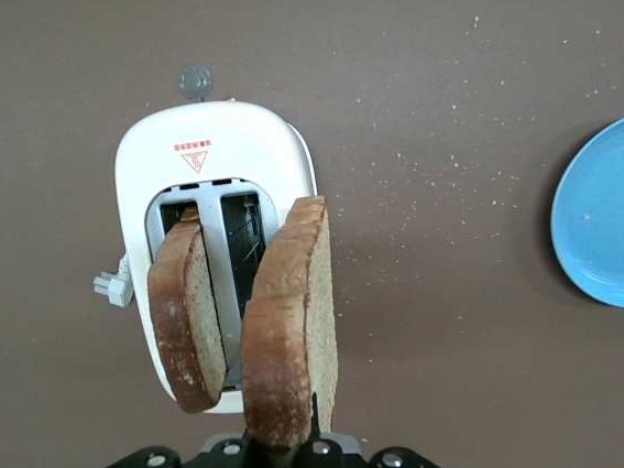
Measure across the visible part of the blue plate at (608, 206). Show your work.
Actual size ≈ 17.6 cm
Edges: (606, 128), (606, 303)
Apparent size = 303 - 128 = 175 px
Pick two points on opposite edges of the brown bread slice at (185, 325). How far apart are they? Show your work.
Actual size ≈ 10.9 cm
Edges: (168, 231), (201, 410)
Apparent size = √((201 - 168)² + (410 - 231)²) = 182 px
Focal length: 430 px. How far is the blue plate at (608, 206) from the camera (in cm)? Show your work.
Depth = focal length · actual size / apparent size = 430 · 17.6 / 175 = 43.2 cm
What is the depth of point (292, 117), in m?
0.421
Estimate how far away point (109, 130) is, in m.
0.424
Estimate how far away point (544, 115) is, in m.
0.419
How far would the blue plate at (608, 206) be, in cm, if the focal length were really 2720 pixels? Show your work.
Depth = focal length · actual size / apparent size = 2720 · 17.6 / 175 = 273.6 cm
